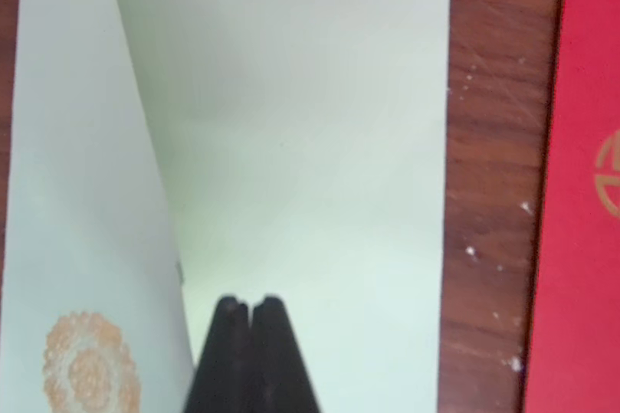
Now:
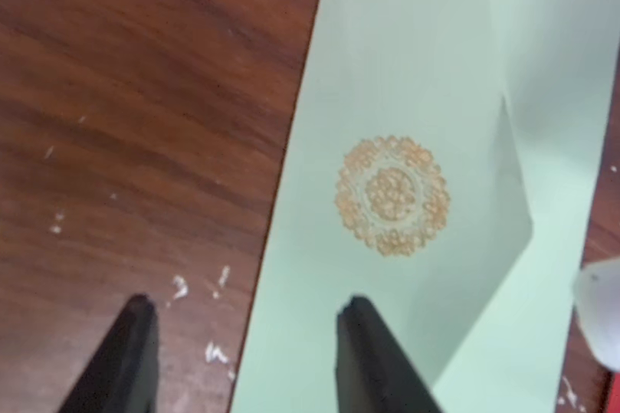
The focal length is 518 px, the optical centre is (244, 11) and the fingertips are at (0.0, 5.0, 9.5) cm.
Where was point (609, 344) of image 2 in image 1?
out of view
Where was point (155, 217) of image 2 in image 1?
out of view
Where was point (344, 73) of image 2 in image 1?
[39, 241]
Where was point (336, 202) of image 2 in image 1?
[46, 390]
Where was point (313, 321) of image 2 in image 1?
out of view
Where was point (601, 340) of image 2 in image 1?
out of view
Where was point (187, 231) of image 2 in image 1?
out of view
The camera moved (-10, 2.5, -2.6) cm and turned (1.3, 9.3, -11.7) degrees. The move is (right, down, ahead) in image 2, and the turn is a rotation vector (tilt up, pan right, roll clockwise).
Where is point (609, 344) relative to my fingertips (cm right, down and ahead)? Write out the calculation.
Match in image 1: out of view, so can't triangulate
Depth by eye: about 11.8 cm
Right of the camera: about 8.4 cm
Down from the camera: about 7.1 cm
From the fingertips = (right, down, depth) - fingertips = (8.4, 7.1, 11.8) - (0.0, 5.0, 9.5) = (8.4, 2.1, 2.3) cm
Between the fingers? no
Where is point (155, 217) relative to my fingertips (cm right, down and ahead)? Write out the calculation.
Match in image 1: out of view, so can't triangulate
Depth by eye: about 12.2 cm
Right of the camera: about -2.1 cm
Down from the camera: about 4.5 cm
From the fingertips = (right, down, depth) - fingertips = (-2.1, 4.5, 12.2) - (0.0, 5.0, 9.5) = (-2.1, -0.5, 2.7) cm
Between the fingers? no
